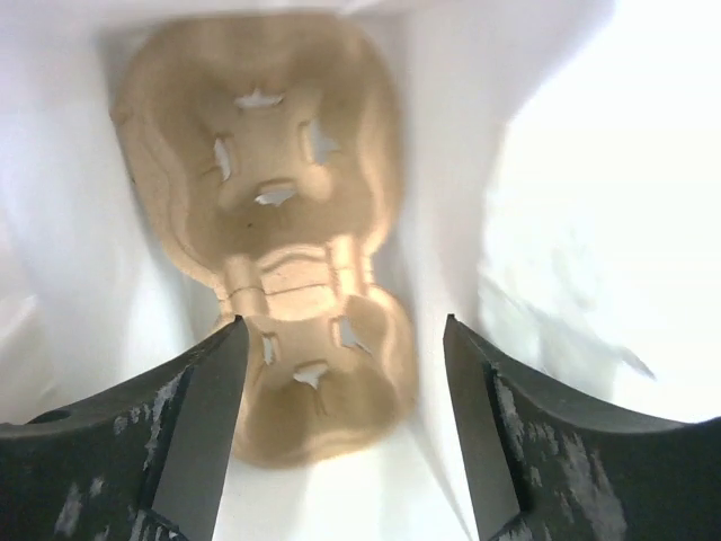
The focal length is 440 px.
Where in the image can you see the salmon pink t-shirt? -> Can't see any salmon pink t-shirt
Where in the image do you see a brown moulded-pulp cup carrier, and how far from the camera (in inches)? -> (282, 225), 8.2 inches
